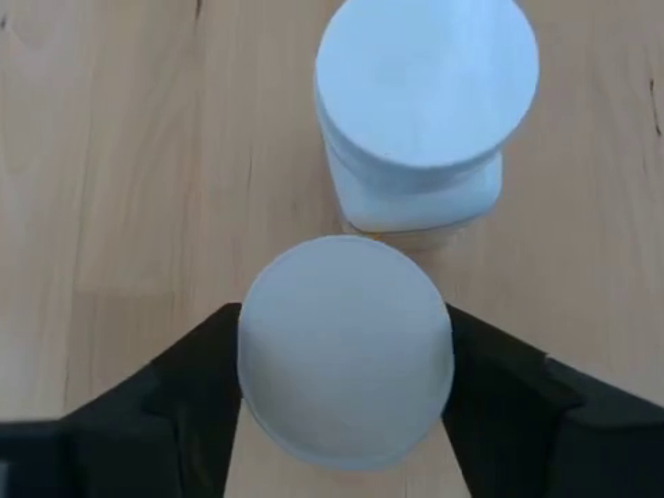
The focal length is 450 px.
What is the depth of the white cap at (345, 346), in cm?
8.8
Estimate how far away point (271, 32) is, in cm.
17.4
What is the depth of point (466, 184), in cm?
9.0
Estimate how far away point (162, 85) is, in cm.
17.7
